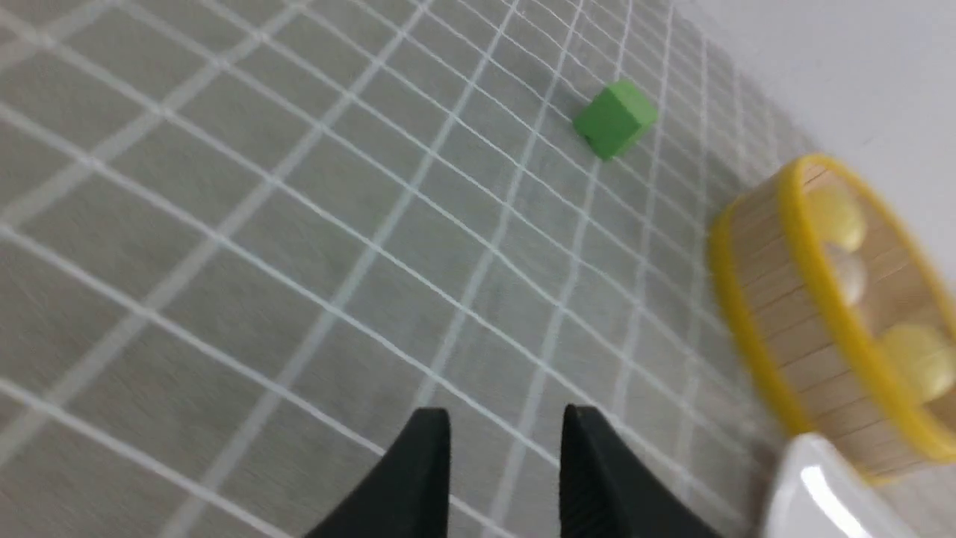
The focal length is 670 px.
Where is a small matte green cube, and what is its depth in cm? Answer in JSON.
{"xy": [618, 116], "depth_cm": 41.6}
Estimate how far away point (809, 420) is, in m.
0.402
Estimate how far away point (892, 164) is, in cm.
81.4
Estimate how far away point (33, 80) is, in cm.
21.8
